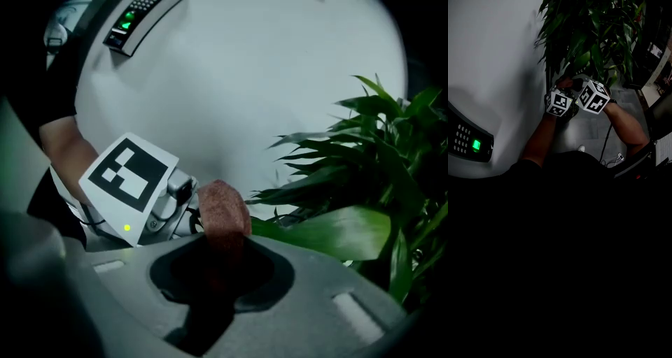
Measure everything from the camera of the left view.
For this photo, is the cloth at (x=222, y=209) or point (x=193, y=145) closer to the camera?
The cloth at (x=222, y=209)

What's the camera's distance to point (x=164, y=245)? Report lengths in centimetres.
Roughly 6.2cm

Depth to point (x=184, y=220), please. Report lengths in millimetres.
Roughly 114mm

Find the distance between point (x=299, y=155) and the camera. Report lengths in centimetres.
Roughly 24.6cm

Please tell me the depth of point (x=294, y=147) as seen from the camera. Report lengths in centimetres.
Roughly 29.6cm

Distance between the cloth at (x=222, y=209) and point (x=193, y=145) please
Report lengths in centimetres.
Roughly 22.2cm

